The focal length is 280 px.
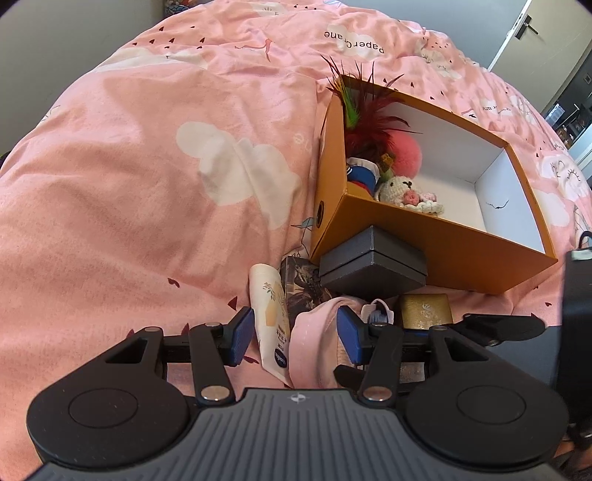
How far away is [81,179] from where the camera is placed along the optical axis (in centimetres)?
14.7

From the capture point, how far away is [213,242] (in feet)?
0.759

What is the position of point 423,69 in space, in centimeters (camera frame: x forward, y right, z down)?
(59.8, 35.5, -49.9)

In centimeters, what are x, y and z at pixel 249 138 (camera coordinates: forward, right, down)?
(29.8, -5.5, -12.5)

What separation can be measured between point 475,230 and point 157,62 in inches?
18.34

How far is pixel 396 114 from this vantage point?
0.337m

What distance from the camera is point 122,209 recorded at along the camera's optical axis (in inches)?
6.54

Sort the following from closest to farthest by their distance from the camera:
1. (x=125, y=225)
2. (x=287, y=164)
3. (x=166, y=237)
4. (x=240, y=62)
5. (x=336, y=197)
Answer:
(x=125, y=225) < (x=166, y=237) < (x=336, y=197) < (x=287, y=164) < (x=240, y=62)

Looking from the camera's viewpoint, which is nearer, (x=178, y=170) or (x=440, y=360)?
(x=440, y=360)

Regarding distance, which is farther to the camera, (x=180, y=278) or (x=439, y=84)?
(x=439, y=84)

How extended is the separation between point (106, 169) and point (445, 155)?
0.452 metres

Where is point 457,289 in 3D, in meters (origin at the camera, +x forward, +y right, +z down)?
(0.317, 0.211, 0.056)

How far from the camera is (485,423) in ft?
0.130

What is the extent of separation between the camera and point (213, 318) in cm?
18.4

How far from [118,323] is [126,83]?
0.887 feet

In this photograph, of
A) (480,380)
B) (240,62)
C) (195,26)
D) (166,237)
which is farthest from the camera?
(195,26)

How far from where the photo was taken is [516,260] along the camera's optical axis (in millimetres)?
239

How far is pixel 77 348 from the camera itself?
98 millimetres

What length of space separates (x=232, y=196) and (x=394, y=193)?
7.26 inches

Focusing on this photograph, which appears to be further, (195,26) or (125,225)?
(195,26)

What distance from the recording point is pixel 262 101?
344 mm

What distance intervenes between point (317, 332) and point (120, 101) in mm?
285

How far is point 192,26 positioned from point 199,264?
61.0 centimetres
